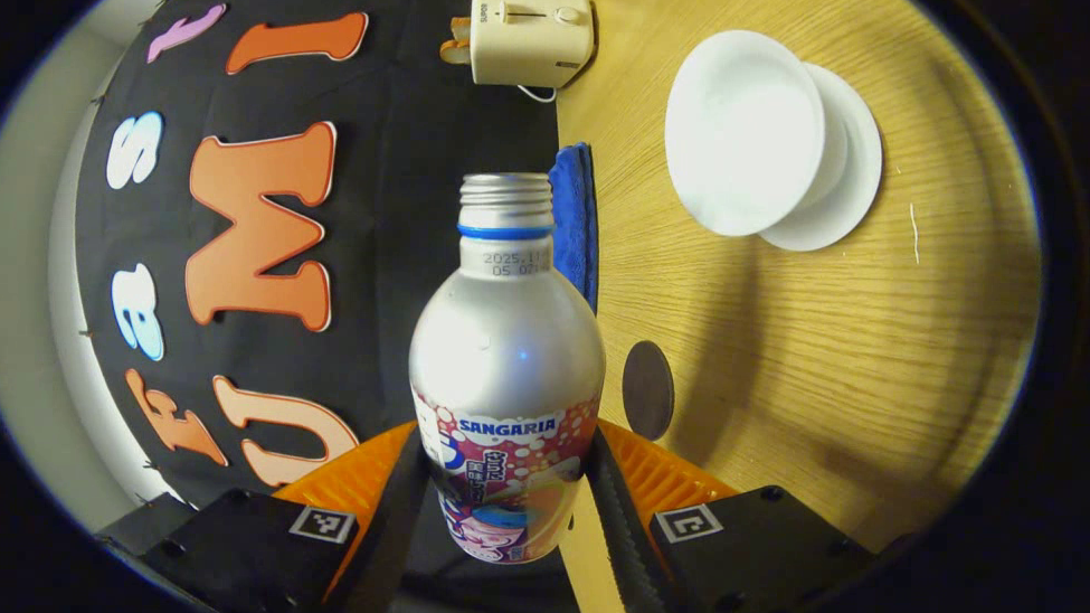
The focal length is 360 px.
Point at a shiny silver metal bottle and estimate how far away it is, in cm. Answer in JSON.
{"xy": [506, 350], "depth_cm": 9.0}
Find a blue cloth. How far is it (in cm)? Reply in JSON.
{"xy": [571, 175], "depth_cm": 41.4}
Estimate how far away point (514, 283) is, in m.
0.096
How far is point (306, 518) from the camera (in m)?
0.061
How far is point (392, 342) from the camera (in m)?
0.517
